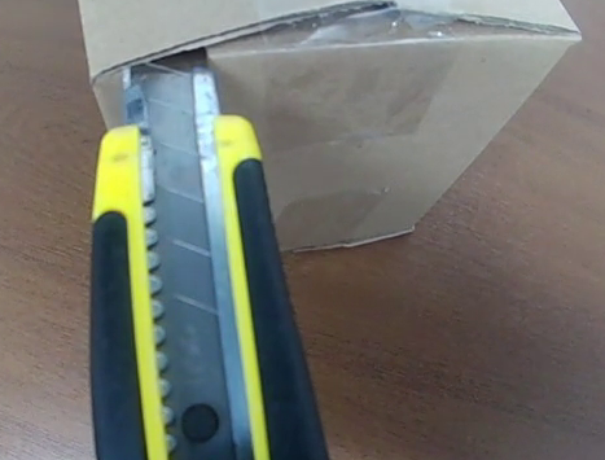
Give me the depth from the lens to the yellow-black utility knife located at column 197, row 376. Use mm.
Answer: 70 millimeters
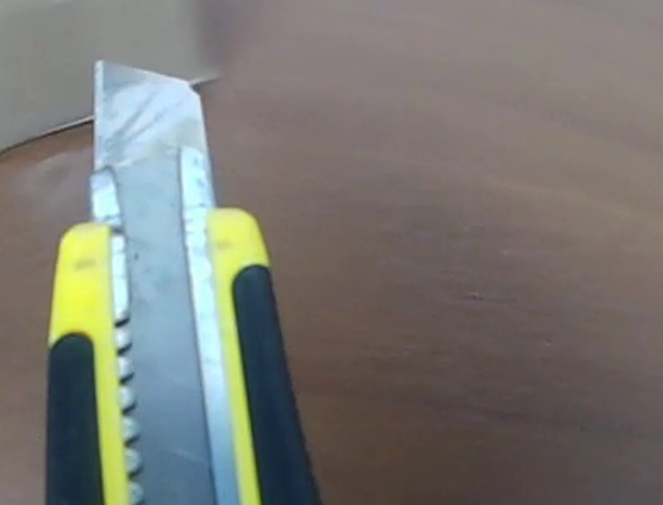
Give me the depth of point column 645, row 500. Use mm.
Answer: 225 millimeters
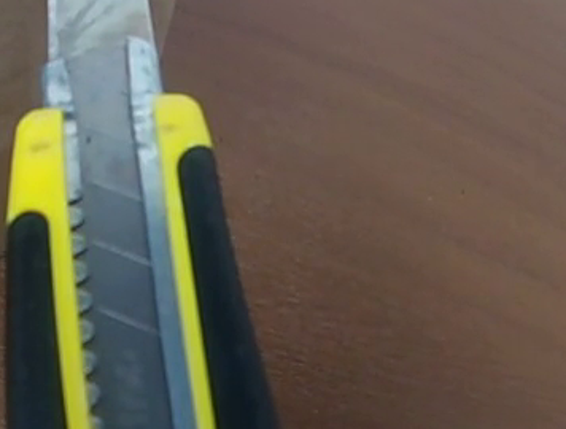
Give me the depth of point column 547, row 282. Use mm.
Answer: 351 millimeters
